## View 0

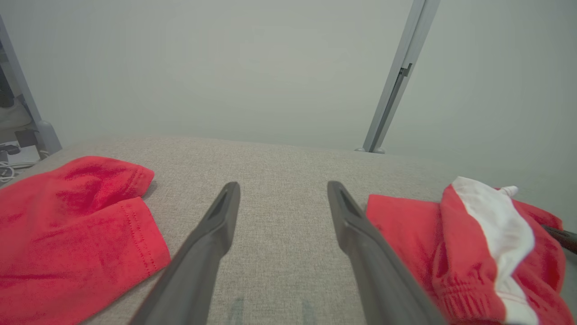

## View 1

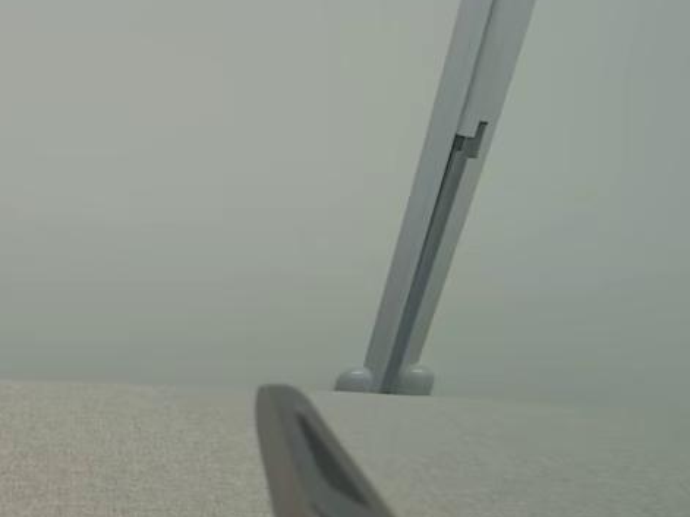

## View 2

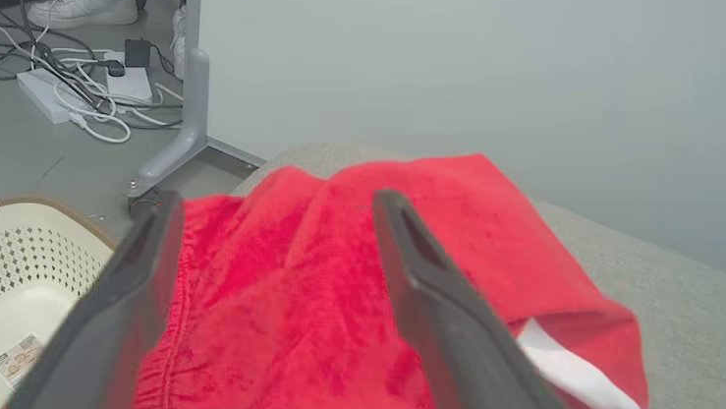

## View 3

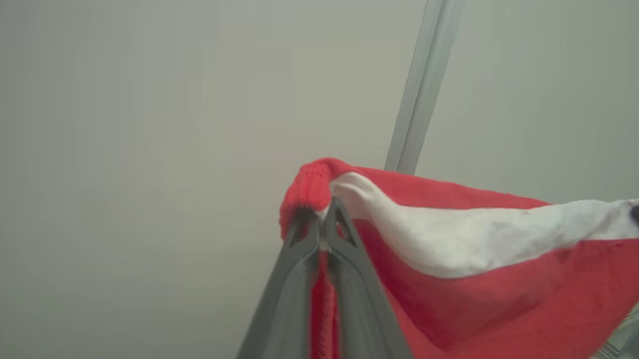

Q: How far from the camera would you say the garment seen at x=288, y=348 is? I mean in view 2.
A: 16.9 centimeters
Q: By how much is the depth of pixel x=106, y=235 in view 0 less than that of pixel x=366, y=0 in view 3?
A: 21.6 centimeters
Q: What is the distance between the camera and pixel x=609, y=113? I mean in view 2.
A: 62.8 centimeters
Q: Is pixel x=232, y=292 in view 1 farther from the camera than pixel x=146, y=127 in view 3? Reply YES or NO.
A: YES
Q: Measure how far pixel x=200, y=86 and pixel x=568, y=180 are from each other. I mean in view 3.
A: 69.0 centimeters
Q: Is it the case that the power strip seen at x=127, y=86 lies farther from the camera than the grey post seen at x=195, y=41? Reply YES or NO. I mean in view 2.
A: YES
